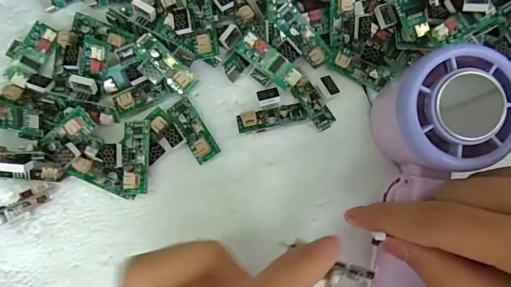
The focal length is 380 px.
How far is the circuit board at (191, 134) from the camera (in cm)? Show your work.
Edge pixels: (175, 103), (211, 158)
Real size ≈ 3.8 cm
Apparent size = √((211 - 175)² + (158 - 103)²) = 66 px
Depth = focal length · real size / apparent size = 380 · 3.8 / 66 = 21.9 cm
